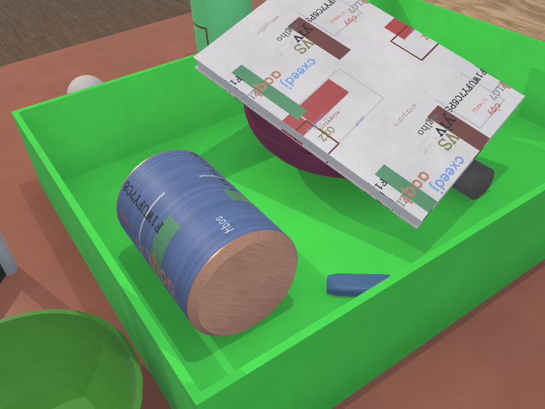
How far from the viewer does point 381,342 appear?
0.925ft

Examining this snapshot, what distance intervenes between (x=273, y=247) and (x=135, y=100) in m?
0.230

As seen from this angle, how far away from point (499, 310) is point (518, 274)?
0.108ft

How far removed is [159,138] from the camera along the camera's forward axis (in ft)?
1.614

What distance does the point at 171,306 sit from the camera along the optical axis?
13.62 inches

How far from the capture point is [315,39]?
1.344 ft

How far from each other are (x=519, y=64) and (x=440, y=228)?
195 mm

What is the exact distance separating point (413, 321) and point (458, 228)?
0.122m

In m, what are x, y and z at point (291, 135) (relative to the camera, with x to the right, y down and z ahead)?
(0.013, -0.049, 0.380)

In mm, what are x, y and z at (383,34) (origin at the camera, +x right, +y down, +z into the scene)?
(86, -132, 415)

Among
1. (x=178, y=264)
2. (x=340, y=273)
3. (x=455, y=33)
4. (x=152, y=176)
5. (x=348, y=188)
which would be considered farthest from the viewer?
(x=455, y=33)

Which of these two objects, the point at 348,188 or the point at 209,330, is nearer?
the point at 209,330

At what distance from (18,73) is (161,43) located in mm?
175

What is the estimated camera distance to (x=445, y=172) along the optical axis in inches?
14.05

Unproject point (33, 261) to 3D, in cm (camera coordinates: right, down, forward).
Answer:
(-17.3, 4.1, 38.9)

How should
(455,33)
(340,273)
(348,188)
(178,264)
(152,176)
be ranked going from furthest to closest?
(455,33), (348,188), (340,273), (152,176), (178,264)

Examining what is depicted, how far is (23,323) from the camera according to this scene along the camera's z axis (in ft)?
0.991

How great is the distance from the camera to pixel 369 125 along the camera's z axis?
1.223 ft

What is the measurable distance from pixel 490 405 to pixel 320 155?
0.605ft

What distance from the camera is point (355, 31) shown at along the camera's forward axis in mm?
415

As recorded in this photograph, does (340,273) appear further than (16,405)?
Yes

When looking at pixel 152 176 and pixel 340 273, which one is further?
pixel 340 273

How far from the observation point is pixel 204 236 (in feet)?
0.950
